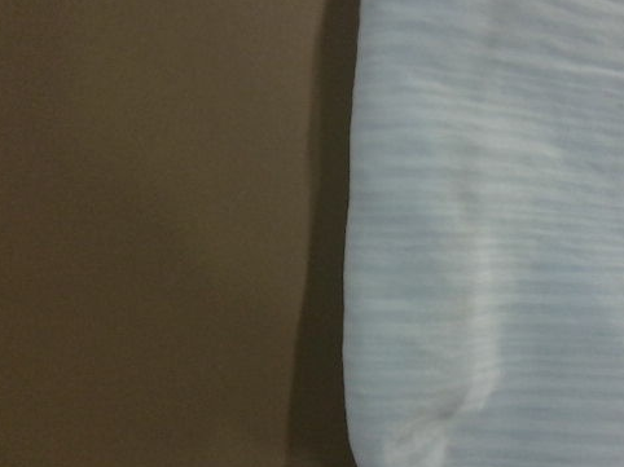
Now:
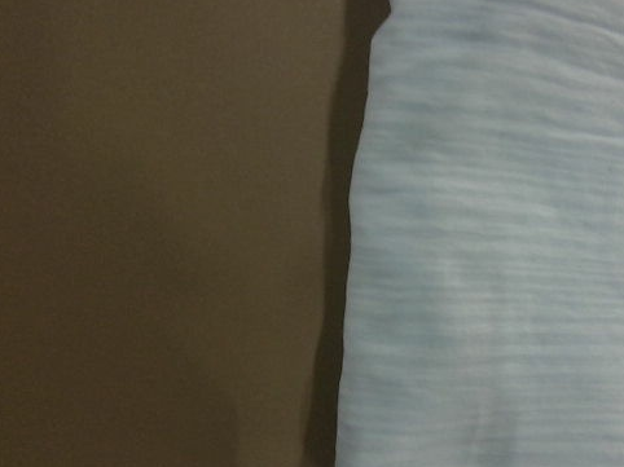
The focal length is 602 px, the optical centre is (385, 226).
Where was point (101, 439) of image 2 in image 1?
[68, 391]
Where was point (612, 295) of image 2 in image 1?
out of view
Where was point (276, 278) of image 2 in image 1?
[258, 220]
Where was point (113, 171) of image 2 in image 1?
[78, 99]
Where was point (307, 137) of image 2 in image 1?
[292, 66]
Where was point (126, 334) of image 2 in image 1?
[94, 278]
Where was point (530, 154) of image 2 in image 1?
[535, 88]
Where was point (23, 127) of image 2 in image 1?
out of view
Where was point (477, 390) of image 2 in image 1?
[477, 341]
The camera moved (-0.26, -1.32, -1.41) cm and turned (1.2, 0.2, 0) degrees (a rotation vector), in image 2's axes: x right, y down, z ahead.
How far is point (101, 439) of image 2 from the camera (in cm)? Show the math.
Match in image 1: (68, 391)
Lens distortion: small
Without the rotation = (68, 391) rotated by (-1.2, -0.2, 0) degrees = (63, 405)
Shift in x = 63 - 101 = -38 px
Pixels from centre = 63 - 385 = -322 px
Depth = (focal length × move right - pixels from centre × move ahead) / shift = (602 × (-0.26) - (-322) × (-1.41)) / (-38) = (-156.52 - 454.02) / (-38) = -610.54 / (-38) = 16.1 cm
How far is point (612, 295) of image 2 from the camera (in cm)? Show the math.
Match in image 1: out of view, so can't triangulate
Estimated depth ≈ 19.0 cm
